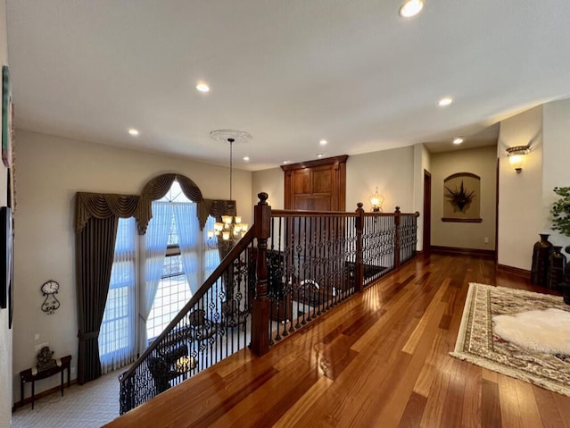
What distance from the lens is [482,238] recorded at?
5.49 metres

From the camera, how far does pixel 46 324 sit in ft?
14.5

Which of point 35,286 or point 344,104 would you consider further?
point 35,286

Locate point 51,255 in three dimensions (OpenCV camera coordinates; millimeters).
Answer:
(-4565, 800, 4455)

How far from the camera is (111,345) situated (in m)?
5.23

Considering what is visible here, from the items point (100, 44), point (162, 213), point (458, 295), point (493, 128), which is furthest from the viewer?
point (162, 213)

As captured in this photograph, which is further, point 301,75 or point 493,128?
point 493,128

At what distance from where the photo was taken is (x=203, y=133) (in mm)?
4307

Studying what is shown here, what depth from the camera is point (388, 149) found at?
5.48 m

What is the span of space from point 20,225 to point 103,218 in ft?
3.88

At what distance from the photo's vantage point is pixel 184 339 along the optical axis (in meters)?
2.42

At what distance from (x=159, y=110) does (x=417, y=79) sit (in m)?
3.38

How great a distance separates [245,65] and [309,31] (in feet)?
2.42

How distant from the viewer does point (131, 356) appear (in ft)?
17.9

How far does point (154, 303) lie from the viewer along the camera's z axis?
19.7 feet

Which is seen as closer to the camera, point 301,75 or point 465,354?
point 465,354

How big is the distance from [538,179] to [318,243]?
3.63m

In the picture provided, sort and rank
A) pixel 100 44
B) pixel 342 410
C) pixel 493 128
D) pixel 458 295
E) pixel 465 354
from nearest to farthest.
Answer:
pixel 342 410 < pixel 465 354 < pixel 100 44 < pixel 458 295 < pixel 493 128

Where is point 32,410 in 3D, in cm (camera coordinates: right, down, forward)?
(-457, 355, 413)

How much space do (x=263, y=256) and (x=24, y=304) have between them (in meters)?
5.42

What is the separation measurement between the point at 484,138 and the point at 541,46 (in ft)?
11.0

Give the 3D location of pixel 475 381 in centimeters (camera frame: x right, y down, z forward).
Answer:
(119, 104, 142)

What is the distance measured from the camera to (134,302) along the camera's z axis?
553 cm
